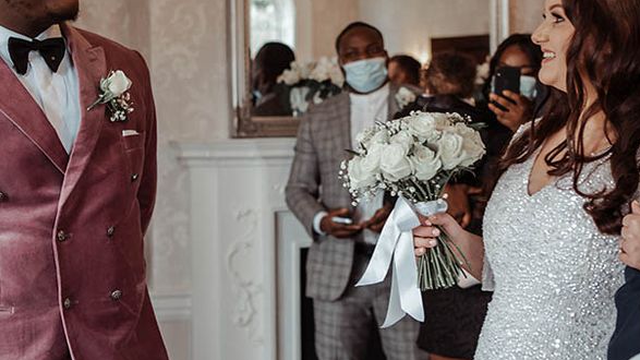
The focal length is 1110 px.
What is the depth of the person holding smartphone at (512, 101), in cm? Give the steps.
Opposite edges: (518, 33), (512, 133)
Actual size parallel to the image plane ≈ 33.0 cm
Size in the image = √((518 - 512)² + (133 - 33)²) = 100 px
Depth = focal length × actual size / size in the image = 1110 × 33.0 / 100 = 366.3 cm
